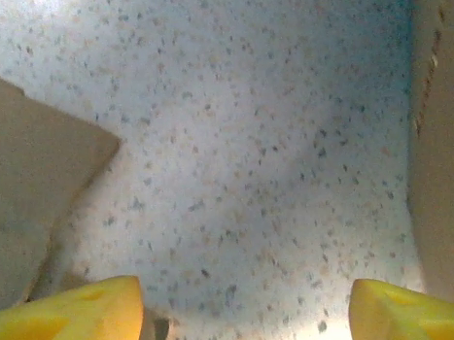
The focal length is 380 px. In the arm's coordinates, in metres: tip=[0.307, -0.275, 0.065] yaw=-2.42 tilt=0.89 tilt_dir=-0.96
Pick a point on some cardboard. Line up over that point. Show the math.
Cardboard: at (12, 160)
Spot straight below the gripper: (227, 307)
Error right in the image ≈ -0.085 m
Error up in the image ≈ 0.051 m
Image right, in the arm's axes = (cos(yaw), sin(yaw)) = (cos(-2.42), sin(-2.42)) = (-0.751, -0.661)
Image up, in the arm's axes = (-sin(yaw), cos(yaw)) = (0.661, -0.751)
Move = error right * image right + error up * image up = -0.085 * (-0.751, -0.661) + 0.051 * (0.661, -0.751) = (0.098, 0.018) m
New position = tip + move = (0.307, -0.275) + (0.098, 0.018) = (0.405, -0.257) m
Distance to move = sqrt(0.098^2 + 0.018^2) = 0.100 m
Lined up before the move (within 0.02 m)? 0.100 >= 0.02, so no
